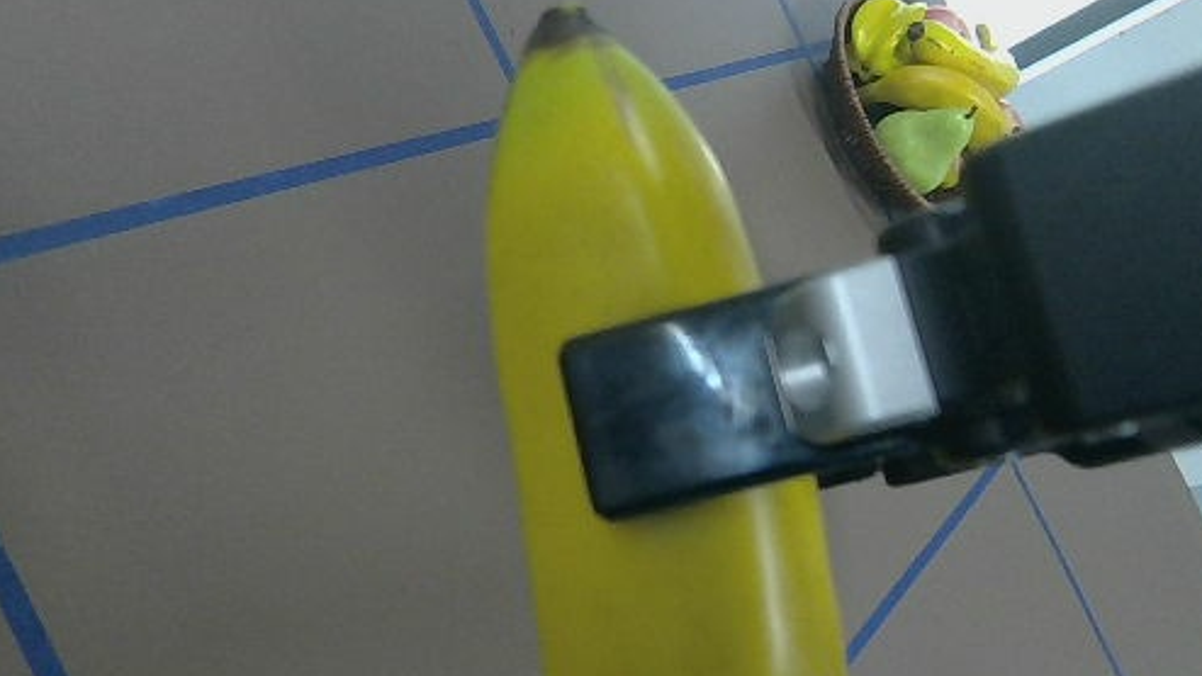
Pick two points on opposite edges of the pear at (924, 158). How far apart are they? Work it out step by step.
Real span: about 7.0 cm
Edge pixels: (924, 110), (924, 193)
Span in the image = 193 - 110 = 83 px
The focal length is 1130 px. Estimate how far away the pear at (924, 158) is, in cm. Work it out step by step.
Distance from the camera = focal length * real span / span in the image = 1130 * 7.0 / 83 = 95.3 cm
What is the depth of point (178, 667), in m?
0.43
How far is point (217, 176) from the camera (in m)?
0.52
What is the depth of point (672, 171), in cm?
14.6
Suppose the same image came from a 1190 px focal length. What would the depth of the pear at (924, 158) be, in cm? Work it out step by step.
Distance from the camera = focal length * real span / span in the image = 1190 * 7.0 / 83 = 100.4 cm
